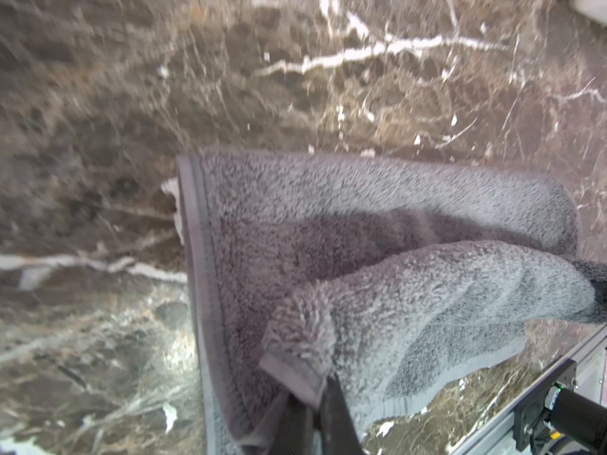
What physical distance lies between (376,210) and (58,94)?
0.178m

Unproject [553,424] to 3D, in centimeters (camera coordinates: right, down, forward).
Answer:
(39.4, 28.9, 38.5)

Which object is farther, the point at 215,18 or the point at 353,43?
the point at 353,43

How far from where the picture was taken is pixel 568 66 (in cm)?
32.1

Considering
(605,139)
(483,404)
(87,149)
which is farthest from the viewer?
(605,139)

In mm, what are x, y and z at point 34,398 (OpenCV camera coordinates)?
(-126, 75, 125)

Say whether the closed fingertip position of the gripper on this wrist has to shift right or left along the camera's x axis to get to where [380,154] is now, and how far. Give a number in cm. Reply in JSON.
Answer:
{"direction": "right", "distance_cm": 5.7}

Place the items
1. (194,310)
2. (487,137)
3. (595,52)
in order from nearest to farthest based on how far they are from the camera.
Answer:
(194,310)
(487,137)
(595,52)

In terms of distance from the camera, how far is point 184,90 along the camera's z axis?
0.447ft

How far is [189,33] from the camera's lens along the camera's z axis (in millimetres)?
134

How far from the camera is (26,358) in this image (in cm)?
12.2

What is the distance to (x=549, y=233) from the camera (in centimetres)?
25.5

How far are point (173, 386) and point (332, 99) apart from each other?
0.640 ft

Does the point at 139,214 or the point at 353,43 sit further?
the point at 353,43

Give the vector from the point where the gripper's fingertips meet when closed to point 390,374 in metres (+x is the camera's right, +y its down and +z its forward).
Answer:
(0.034, 0.008, 0.013)

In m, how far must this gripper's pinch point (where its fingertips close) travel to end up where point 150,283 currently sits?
0.099

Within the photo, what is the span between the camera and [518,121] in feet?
0.923

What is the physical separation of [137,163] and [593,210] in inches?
25.68

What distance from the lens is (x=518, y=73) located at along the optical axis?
271 millimetres

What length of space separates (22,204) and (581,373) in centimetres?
81.3

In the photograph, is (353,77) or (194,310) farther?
(353,77)

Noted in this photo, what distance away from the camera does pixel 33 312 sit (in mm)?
121

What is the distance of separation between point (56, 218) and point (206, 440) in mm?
145

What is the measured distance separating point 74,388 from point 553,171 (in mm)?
521

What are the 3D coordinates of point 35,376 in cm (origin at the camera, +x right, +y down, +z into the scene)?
(-12.5, 6.5, 12.4)

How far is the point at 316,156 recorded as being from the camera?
0.167m

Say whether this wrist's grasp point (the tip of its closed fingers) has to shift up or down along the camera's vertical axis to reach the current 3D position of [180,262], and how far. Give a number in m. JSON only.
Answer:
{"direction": "up", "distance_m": 0.032}
